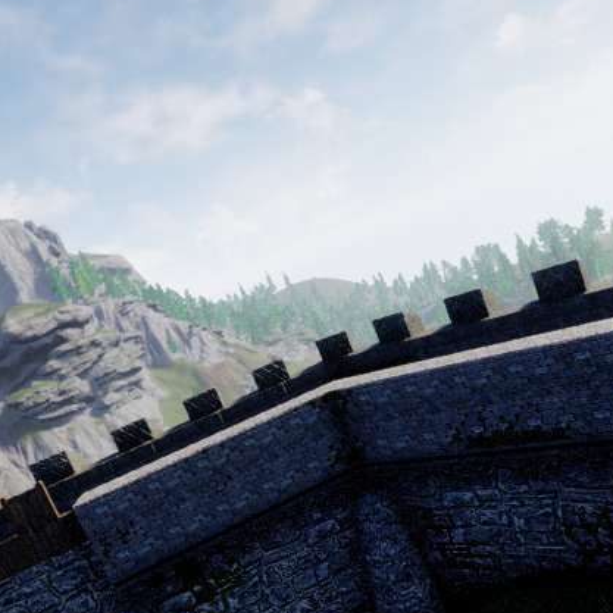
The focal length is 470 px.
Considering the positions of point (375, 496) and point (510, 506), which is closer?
point (510, 506)

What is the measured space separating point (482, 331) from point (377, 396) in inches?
183

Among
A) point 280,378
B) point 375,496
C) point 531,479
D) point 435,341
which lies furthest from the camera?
point 280,378

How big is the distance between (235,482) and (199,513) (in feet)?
4.59

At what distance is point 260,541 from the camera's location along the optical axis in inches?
585

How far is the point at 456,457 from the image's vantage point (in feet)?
42.8

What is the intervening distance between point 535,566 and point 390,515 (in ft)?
14.4

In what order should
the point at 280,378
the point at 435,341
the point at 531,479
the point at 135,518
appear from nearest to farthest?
the point at 531,479 < the point at 135,518 < the point at 435,341 < the point at 280,378

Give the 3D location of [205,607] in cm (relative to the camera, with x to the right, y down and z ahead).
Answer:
(-319, 958, 1459)

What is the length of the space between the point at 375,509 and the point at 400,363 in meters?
5.41

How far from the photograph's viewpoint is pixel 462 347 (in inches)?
636

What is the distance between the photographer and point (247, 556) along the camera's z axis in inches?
583

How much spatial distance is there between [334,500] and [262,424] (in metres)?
3.71

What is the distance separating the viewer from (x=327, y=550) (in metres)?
15.2

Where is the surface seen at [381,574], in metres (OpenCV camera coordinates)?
(2.38, 8.46, 14.31)

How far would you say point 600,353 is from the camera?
33.8ft

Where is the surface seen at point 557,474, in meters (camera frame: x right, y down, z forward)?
(6.62, 4.43, 11.85)

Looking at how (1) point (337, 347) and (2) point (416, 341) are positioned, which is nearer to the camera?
(2) point (416, 341)

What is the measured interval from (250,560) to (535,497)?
8945mm

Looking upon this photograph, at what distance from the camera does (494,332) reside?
50.6ft

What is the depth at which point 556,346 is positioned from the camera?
35.3 feet

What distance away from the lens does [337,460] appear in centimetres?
1476

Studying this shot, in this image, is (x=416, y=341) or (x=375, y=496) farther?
(x=416, y=341)
